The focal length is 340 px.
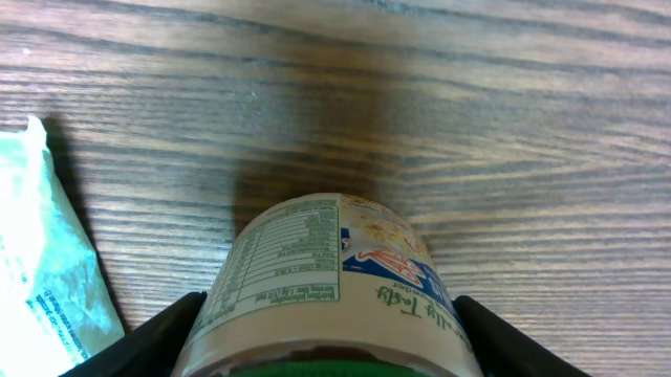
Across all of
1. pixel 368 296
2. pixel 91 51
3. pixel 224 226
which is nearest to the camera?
pixel 368 296

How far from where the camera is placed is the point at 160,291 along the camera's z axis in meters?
0.120

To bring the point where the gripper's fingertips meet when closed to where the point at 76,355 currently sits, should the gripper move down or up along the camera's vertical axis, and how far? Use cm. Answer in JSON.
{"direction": "down", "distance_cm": 1.9}

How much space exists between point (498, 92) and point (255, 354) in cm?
8.8

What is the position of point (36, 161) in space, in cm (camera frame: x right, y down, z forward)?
(-8.1, -0.7, 9.2)

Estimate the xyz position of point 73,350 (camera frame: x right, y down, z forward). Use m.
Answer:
(-0.082, 0.052, 0.107)

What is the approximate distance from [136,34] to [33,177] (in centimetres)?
4.8

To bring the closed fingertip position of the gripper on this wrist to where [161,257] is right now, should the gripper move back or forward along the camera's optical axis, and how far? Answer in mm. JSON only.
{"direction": "forward", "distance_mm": 20}

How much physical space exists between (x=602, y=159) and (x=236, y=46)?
4.38 inches

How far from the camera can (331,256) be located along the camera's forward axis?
0.074 metres

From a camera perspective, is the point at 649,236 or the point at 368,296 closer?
the point at 368,296

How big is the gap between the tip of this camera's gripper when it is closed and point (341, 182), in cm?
3.7

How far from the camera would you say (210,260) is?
0.115 m

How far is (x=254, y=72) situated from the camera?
0.301ft

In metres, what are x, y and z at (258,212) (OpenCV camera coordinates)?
(-0.023, 0.008, 0.108)

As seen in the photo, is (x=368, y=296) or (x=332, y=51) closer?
(x=368, y=296)

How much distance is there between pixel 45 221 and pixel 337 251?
3.29 inches

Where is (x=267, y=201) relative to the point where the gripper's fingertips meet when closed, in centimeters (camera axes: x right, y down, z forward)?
(-2.0, -3.0, 1.2)

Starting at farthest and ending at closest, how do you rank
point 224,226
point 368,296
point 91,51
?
point 224,226 → point 91,51 → point 368,296

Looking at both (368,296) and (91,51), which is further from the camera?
(91,51)

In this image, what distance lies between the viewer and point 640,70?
9.2 cm

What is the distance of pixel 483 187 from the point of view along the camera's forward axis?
0.105 metres

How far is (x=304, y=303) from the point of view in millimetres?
63

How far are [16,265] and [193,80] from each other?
2.80 inches

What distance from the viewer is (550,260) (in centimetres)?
11.5

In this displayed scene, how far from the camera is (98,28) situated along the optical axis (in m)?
0.087

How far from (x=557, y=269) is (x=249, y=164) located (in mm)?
110
